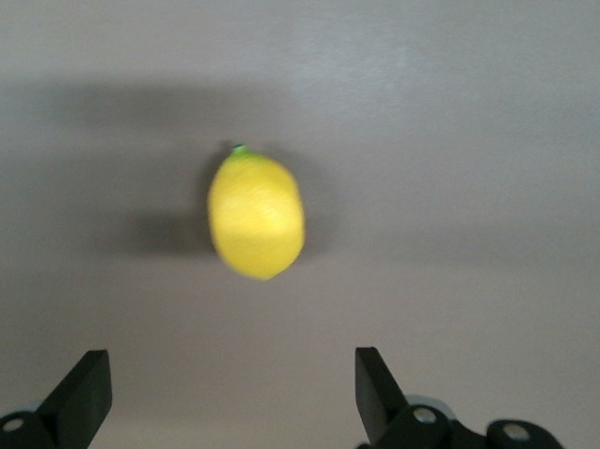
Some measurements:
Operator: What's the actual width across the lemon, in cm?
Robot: 7.1 centimetres.
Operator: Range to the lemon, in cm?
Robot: 26.1 centimetres.
